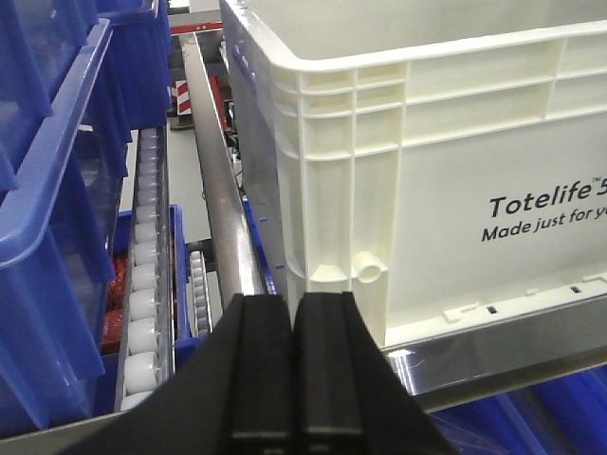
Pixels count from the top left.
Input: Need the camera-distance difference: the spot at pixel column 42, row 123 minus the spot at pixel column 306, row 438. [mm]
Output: Subtracting the depth of the spot at pixel column 306, row 438 from that of the spot at pixel column 42, row 123 gives 247 mm.
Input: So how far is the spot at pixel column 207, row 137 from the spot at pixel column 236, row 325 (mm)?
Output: The segment joining the spot at pixel column 207, row 137 and the spot at pixel column 236, row 325 has a length of 585 mm.
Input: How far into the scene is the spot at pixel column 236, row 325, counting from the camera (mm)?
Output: From where the picture was taken, the spot at pixel column 236, row 325 is about 100 mm away.
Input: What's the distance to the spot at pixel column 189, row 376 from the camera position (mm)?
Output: The depth of the spot at pixel column 189, row 376 is 82 mm.
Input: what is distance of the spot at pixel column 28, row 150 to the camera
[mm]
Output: Along the camera's viewing axis, the spot at pixel column 28, row 150 is 291 mm out.
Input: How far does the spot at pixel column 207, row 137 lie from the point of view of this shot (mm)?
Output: Seen from the camera, the spot at pixel column 207, row 137 lies at a depth of 661 mm.
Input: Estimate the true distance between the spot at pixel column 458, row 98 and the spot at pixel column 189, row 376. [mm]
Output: The estimated distance from the spot at pixel column 189, row 376 to the spot at pixel column 458, row 98 is 217 mm.
